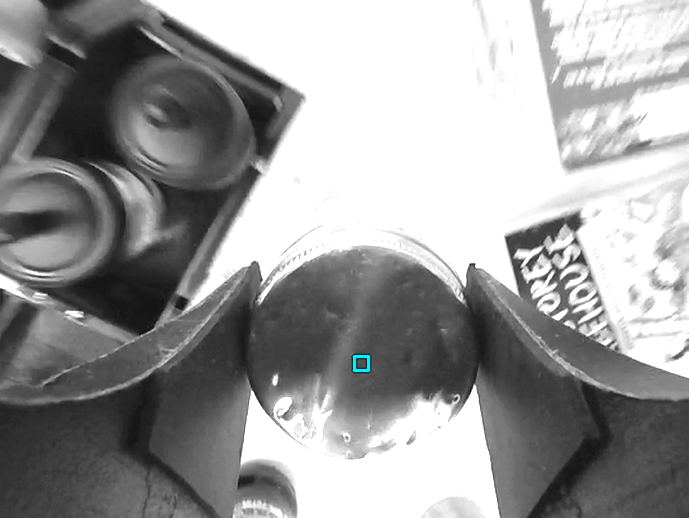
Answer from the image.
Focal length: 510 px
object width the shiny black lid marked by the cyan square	52 millimetres
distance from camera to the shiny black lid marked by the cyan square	117 millimetres
